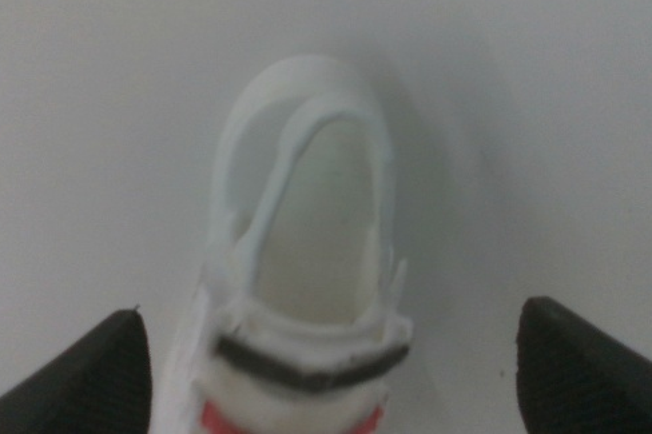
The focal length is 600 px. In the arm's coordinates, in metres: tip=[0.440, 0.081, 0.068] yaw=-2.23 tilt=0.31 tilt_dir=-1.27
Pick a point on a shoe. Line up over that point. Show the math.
Shoe: at (303, 274)
Spot straight below the gripper: (299, 274)
Offset right in the image ≈ 0.001 m
Offset up in the image ≈ 0.000 m
Image right, in the arm's axes = (cos(yaw), sin(yaw)) = (cos(-2.23), sin(-2.23)) = (-0.612, -0.790)
Image up, in the arm's axes = (-sin(yaw), cos(yaw)) = (0.790, -0.612)
Move = offset right * image right + offset up * image up = 0.001 * (-0.612, -0.790) + 0.000 * (0.790, -0.612) = (-0.001, -0.001) m
Target = tip + move = (0.440, 0.081) + (-0.001, -0.001) = (0.439, 0.080) m
Distance to move = sqrt((-0.001)^2 + (-0.001)^2) = 0.001 m
Lined up before moving (within 0.02 m)? 0.001 < 0.02, so yes
